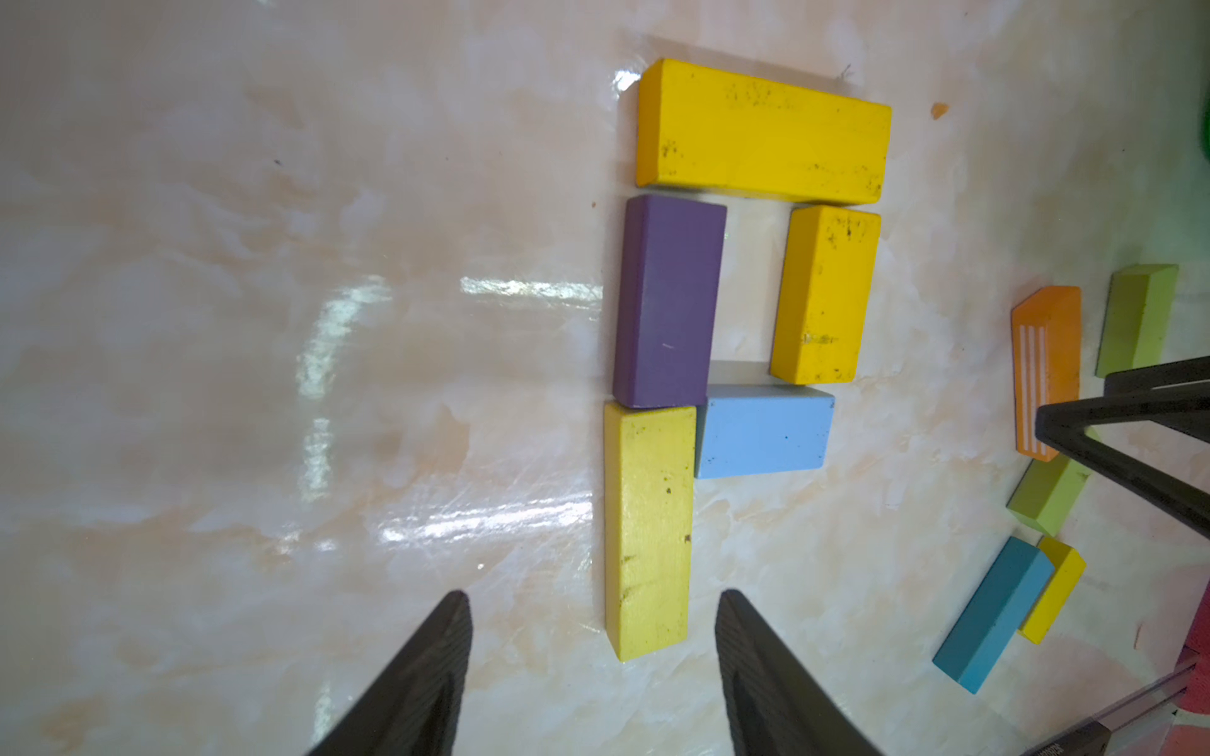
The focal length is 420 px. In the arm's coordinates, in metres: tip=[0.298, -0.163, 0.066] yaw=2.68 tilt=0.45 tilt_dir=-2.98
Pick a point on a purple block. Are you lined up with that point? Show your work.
Purple block: at (669, 301)
Spot straight below the gripper: (541, 495)
Gap right in the picture ≈ 0.038 m
Gap up in the picture ≈ 0.061 m
Picture right, in the arm's axes = (cos(yaw), sin(yaw)) = (cos(2.68), sin(2.68)) = (-0.895, 0.445)
Picture up, in the arm's axes = (-sin(yaw), cos(yaw)) = (-0.445, -0.895)
Move = gap right * picture right + gap up * picture up = 0.038 * (-0.895, 0.445) + 0.061 * (-0.445, -0.895) = (-0.061, -0.038) m
Target = tip + move = (0.298, -0.163) + (-0.061, -0.038) = (0.237, -0.201) m
Length of the move = sqrt((-0.061)^2 + (-0.038)^2) = 0.072 m
Lined up (within 0.02 m)? 0.072 >= 0.02, so no
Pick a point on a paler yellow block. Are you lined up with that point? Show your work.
Paler yellow block: at (648, 530)
Spot straight below the gripper: (541, 495)
Gap right in the picture ≈ 0.034 m
Gap up in the picture ≈ -0.012 m
Picture right, in the arm's axes = (cos(yaw), sin(yaw)) = (cos(2.68), sin(2.68)) = (-0.895, 0.445)
Picture up, in the arm's axes = (-sin(yaw), cos(yaw)) = (-0.445, -0.895)
Move = gap right * picture right + gap up * picture up = 0.034 * (-0.895, 0.445) + (-0.012) * (-0.445, -0.895) = (-0.025, 0.026) m
Target = tip + move = (0.298, -0.163) + (-0.025, 0.026) = (0.273, -0.137) m
Length of the move = sqrt((-0.025)^2 + 0.026^2) = 0.036 m
Lined up (within 0.02 m)? 0.036 >= 0.02, so no
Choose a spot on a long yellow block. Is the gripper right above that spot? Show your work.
Long yellow block: at (764, 130)
Spot straight below the gripper: (541, 495)
Gap right in the picture ≈ 0.069 m
Gap up in the picture ≈ 0.109 m
Picture right, in the arm's axes = (cos(yaw), sin(yaw)) = (cos(2.68), sin(2.68)) = (-0.895, 0.445)
Picture up, in the arm's axes = (-sin(yaw), cos(yaw)) = (-0.445, -0.895)
Move = gap right * picture right + gap up * picture up = 0.069 * (-0.895, 0.445) + 0.109 * (-0.445, -0.895) = (-0.110, -0.067) m
Target = tip + move = (0.298, -0.163) + (-0.110, -0.067) = (0.188, -0.230) m
Length of the move = sqrt((-0.110)^2 + (-0.067)^2) = 0.129 m
Lined up (within 0.02 m)? 0.129 >= 0.02, so no
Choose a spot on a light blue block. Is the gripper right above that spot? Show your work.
Light blue block: at (764, 439)
Spot straight below the gripper: (541, 495)
Gap right in the picture ≈ 0.080 m
Gap up in the picture ≈ 0.013 m
Picture right, in the arm's axes = (cos(yaw), sin(yaw)) = (cos(2.68), sin(2.68)) = (-0.895, 0.445)
Picture up, in the arm's axes = (-sin(yaw), cos(yaw)) = (-0.445, -0.895)
Move = gap right * picture right + gap up * picture up = 0.080 * (-0.895, 0.445) + 0.013 * (-0.445, -0.895) = (-0.077, 0.024) m
Target = tip + move = (0.298, -0.163) + (-0.077, 0.024) = (0.221, -0.139) m
Length of the move = sqrt((-0.077)^2 + 0.024^2) = 0.081 m
Lined up (within 0.02 m)? 0.081 >= 0.02, so no
